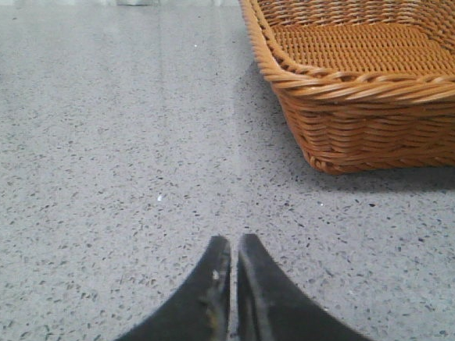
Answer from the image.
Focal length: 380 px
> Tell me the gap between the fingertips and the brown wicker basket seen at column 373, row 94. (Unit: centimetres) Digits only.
10.3
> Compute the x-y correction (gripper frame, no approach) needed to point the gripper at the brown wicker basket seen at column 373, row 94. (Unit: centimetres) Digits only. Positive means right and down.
(6.2, -4.5)
